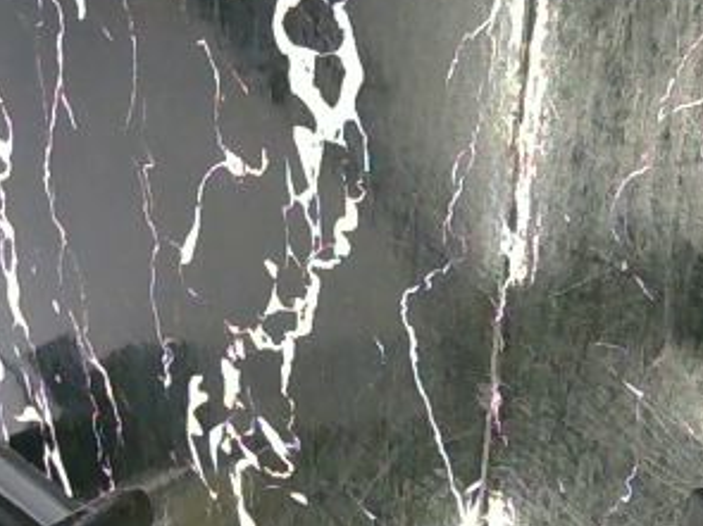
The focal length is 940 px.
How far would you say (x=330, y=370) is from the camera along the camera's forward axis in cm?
21.7

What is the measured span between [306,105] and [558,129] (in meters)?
0.063

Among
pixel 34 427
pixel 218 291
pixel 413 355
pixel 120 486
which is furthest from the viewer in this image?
pixel 34 427

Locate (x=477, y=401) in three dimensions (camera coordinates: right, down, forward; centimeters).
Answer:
(2.5, 2.8, 18.5)

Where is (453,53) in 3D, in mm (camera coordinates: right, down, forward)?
(18, -36, 170)

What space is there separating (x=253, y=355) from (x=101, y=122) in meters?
0.078

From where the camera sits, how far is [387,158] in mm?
188

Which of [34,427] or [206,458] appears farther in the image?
[34,427]

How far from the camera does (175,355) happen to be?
267 mm

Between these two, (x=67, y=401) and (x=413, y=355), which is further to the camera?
(x=67, y=401)

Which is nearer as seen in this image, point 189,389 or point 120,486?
point 189,389

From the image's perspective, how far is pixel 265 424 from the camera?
9.54 inches

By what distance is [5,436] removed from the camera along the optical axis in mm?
382

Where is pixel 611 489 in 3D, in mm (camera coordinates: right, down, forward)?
(48, 42, 165)

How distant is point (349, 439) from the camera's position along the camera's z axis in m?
0.218

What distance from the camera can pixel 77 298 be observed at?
301 millimetres

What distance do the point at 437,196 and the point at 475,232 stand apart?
0.43 inches

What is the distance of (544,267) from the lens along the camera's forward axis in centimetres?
16.5

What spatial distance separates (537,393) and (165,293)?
12.4 centimetres

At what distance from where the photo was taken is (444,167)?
0.177 metres

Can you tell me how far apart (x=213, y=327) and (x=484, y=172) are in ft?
0.341

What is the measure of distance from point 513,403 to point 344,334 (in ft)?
0.155

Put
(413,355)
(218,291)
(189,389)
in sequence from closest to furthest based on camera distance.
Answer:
(413,355) → (218,291) → (189,389)
